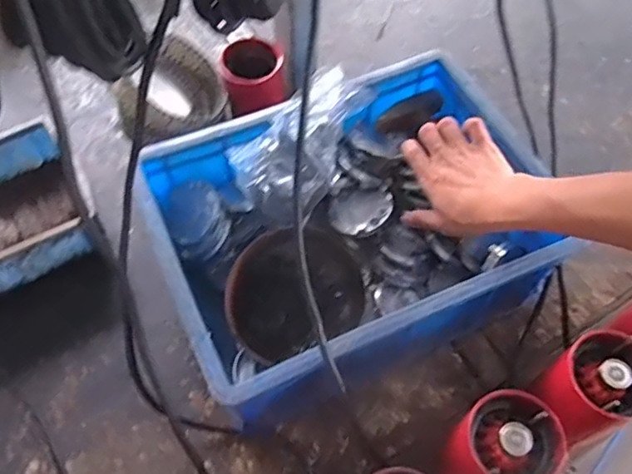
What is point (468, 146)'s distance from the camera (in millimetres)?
619

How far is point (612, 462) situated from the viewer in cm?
139.0

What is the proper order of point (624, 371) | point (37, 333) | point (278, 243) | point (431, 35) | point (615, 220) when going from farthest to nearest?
point (431, 35) > point (37, 333) > point (278, 243) > point (624, 371) > point (615, 220)

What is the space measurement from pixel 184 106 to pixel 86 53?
0.40m

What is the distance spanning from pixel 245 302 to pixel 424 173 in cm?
24.4

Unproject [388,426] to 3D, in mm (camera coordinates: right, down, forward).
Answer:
(79, 205, 643)

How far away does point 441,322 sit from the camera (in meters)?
0.62

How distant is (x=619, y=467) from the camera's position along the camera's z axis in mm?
1379

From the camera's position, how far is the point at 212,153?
26.04 inches

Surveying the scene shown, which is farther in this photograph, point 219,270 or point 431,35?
point 431,35

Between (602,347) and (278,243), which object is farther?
(278,243)

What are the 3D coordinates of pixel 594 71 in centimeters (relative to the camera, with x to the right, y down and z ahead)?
(42.6, -25.3, 90.9)

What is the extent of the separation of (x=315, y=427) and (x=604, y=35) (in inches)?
29.04

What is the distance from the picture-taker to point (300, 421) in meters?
0.64

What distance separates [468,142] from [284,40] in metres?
0.26

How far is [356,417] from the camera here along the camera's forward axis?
0.65 metres

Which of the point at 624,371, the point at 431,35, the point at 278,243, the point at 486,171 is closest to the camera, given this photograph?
the point at 624,371

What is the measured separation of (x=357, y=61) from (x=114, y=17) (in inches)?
22.91

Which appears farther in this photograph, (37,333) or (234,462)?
(37,333)

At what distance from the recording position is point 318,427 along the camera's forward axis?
0.64 m

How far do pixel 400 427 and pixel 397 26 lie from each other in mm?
641

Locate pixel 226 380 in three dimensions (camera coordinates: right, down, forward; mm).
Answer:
(-77, 124, 513)

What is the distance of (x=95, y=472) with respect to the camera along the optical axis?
0.62 meters
